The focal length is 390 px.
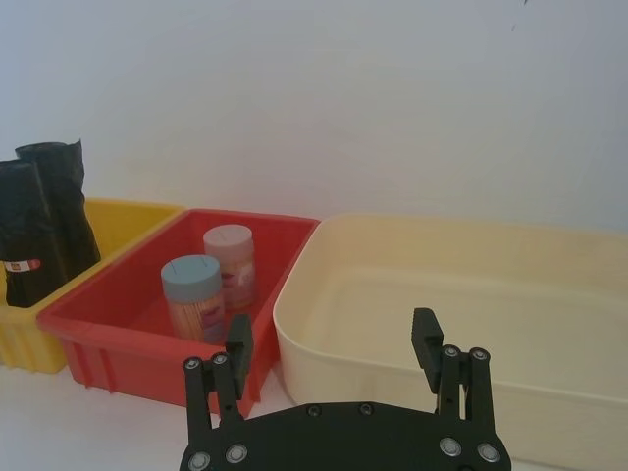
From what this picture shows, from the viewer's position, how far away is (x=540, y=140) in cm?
43.7

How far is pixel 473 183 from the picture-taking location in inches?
18.72

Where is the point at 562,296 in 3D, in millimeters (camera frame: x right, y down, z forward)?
(286, 71, 442)

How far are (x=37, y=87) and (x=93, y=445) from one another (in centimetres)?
52.2

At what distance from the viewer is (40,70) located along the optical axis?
54.3 cm

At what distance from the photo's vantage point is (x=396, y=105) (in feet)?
1.468

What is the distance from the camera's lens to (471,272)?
461 mm

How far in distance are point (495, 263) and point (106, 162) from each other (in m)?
0.574

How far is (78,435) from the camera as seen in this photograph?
0.290 m

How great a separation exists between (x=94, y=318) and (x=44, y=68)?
1.349 ft

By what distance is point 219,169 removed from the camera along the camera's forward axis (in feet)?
1.813

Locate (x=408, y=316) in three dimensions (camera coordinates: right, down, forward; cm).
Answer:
(10.0, 8.7, 41.4)

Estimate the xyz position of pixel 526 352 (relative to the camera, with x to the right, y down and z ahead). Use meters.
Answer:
(0.204, 0.113, 0.370)

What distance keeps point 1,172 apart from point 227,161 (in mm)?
276

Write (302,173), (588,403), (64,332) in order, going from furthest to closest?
(302,173)
(64,332)
(588,403)

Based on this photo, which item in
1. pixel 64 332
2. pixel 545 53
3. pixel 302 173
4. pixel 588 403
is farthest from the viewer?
pixel 302 173

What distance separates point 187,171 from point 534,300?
1.597ft

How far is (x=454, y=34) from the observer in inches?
15.78

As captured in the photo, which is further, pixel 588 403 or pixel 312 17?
pixel 312 17

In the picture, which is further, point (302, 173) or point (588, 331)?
point (302, 173)

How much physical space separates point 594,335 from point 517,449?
212mm

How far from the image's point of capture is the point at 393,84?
43.7 cm

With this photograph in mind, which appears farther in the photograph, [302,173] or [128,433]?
[302,173]
